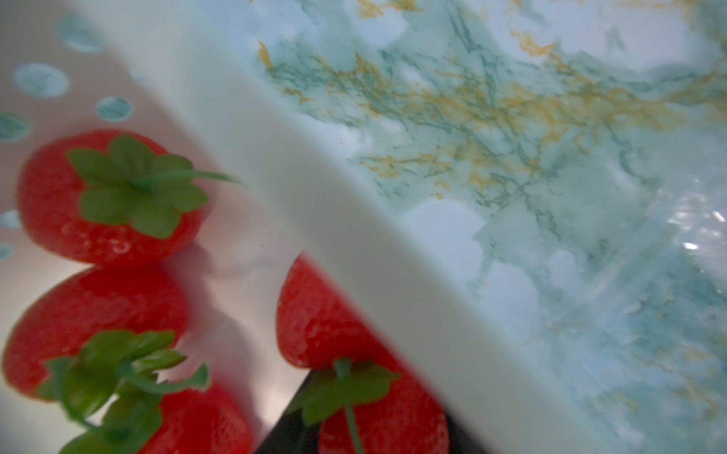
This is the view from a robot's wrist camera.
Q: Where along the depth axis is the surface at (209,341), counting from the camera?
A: Approximately 3.9 inches.
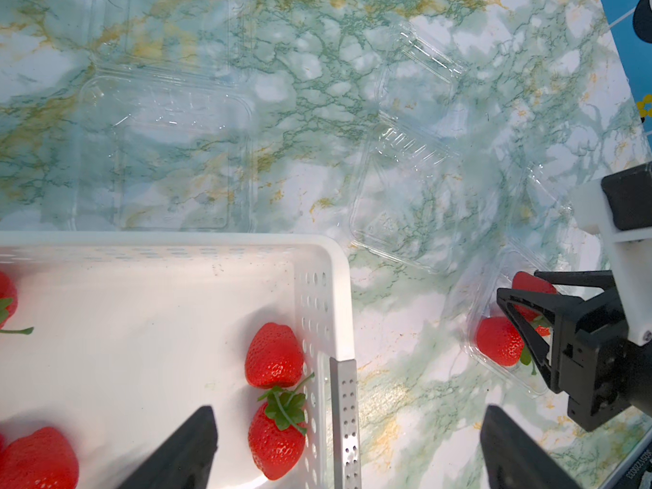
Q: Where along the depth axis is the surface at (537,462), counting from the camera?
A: Approximately 2.8 inches.
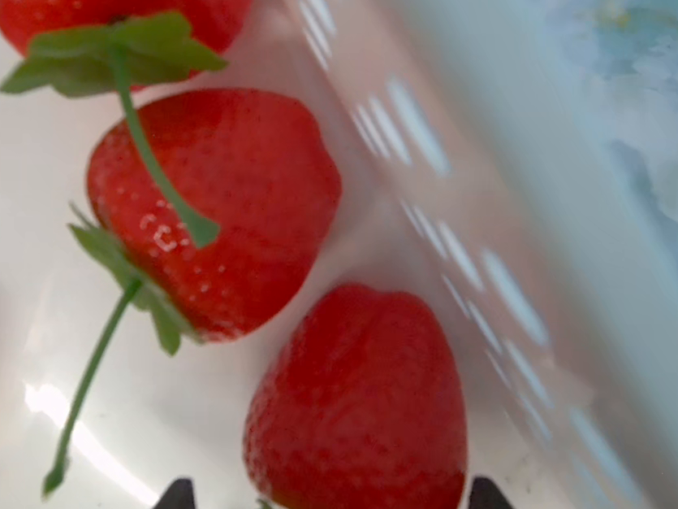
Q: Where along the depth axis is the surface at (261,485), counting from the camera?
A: Approximately 3.6 inches.
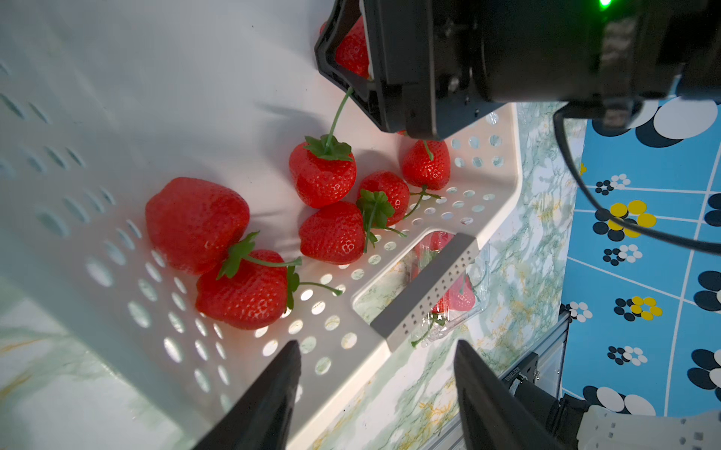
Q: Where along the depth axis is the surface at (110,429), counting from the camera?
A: Approximately 4.9 inches.
